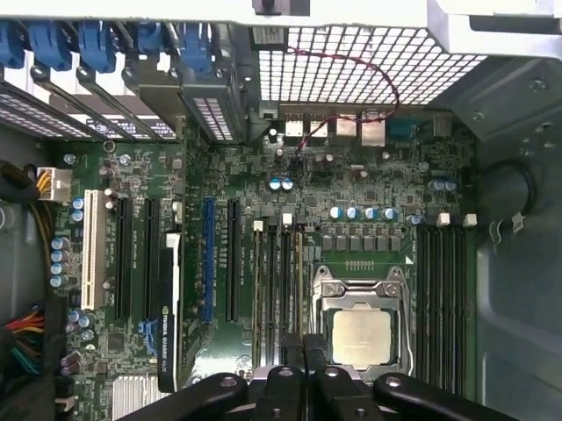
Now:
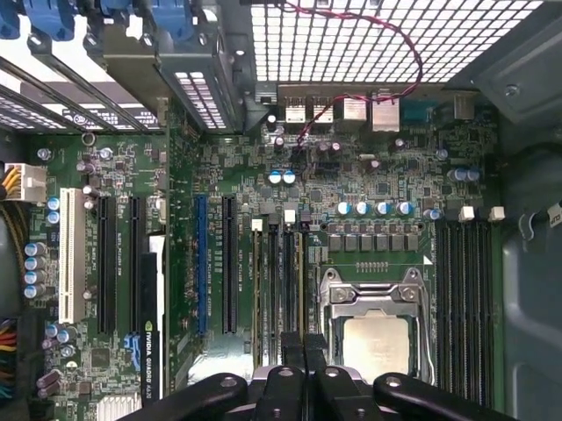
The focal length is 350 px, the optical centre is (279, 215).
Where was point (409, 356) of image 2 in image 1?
[391, 345]
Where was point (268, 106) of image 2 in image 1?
[270, 121]
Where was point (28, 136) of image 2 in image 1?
[56, 143]
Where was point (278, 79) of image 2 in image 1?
[280, 99]
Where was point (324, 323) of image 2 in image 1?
[316, 314]
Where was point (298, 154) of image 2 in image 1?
[295, 164]
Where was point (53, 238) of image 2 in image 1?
[76, 233]
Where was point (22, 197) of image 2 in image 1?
[51, 197]
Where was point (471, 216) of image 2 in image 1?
[448, 221]
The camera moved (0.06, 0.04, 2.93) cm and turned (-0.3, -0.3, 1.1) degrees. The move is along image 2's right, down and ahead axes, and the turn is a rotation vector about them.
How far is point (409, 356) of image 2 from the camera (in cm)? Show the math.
Match in image 1: (391, 345)
Lens distortion: small
With the camera's turn undone = (391, 345) rotated by (0.3, 0.3, -1.1) degrees = (395, 341)
Disparity in y = 341 − 356 = -15 px
Pixels from centre = 341 − 215 = 126 px
Depth = (focal length × move down − pixels from centre × move ahead) ÷ disparity = (350 × 0.04 − 126 × 2.93) ÷ (-15) = (14 − 369.18) ÷ (-15) = -355.18 ÷ (-15) = 23.7 cm
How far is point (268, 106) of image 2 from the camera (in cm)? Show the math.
Match in image 1: (270, 121)
Lens distortion: small
With the camera's turn undone = (270, 121) rotated by (0.3, 0.3, -1.1) degrees = (270, 119)
Disparity in y = 119 − 106 = 13 px
Pixels from centre = 119 − 215 = -96 px
Depth = (focal length × move down − pixels from centre × move ahead) ÷ disparity = (350 × 0.04 − (-96) × 2.93) ÷ 13 = (14 − (-281.28)) ÷ 13 = 295.28 ÷ 13 = 22.7 cm
